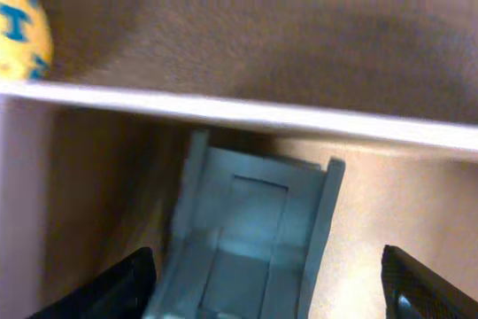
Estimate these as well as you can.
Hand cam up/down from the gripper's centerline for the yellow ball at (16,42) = Up.
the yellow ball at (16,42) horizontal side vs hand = Left.
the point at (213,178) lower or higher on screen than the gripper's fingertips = Higher.
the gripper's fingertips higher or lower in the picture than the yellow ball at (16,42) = Lower.
